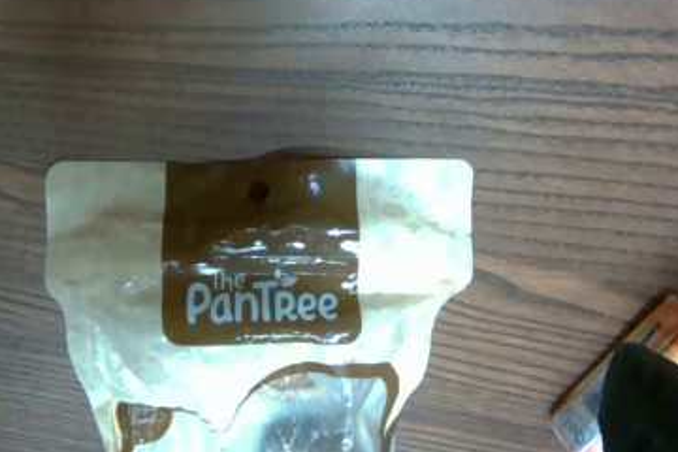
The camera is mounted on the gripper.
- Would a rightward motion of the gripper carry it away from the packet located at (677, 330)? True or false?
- False
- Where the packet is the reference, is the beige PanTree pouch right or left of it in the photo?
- Left
